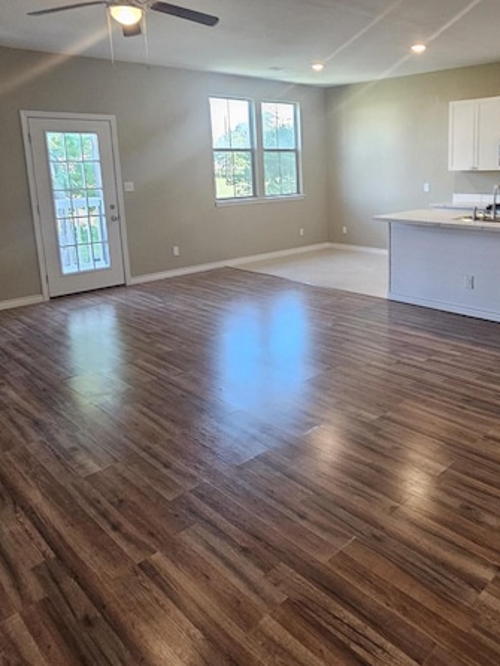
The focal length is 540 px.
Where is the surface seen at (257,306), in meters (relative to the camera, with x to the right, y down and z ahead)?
(0.12, -0.31, 5.88)

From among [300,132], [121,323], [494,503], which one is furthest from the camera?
[300,132]

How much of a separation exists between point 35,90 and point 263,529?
5.65m

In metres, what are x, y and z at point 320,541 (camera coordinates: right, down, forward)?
(0.31, 0.85, 2.33)

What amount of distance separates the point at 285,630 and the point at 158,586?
0.54 m

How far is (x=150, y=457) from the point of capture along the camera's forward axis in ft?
10.2

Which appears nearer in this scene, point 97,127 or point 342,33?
point 342,33

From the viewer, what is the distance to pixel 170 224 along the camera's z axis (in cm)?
755

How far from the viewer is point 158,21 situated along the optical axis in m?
4.73

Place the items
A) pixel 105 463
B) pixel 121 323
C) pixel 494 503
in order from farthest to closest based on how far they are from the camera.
pixel 121 323 > pixel 105 463 > pixel 494 503

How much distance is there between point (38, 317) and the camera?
19.8 ft

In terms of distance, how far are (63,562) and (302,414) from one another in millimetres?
1518

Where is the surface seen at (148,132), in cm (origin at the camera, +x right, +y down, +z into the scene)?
(-128, -265, 706)

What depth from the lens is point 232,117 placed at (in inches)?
311

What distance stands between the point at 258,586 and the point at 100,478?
1.14m

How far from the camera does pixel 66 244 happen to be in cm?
675

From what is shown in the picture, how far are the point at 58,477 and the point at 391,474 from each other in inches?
66.4

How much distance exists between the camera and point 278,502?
8.55ft

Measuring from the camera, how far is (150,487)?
284 cm

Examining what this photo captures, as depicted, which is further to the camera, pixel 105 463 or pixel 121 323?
pixel 121 323

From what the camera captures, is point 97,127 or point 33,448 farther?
point 97,127

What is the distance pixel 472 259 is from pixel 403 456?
2.85 metres

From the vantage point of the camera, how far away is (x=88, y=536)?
254cm
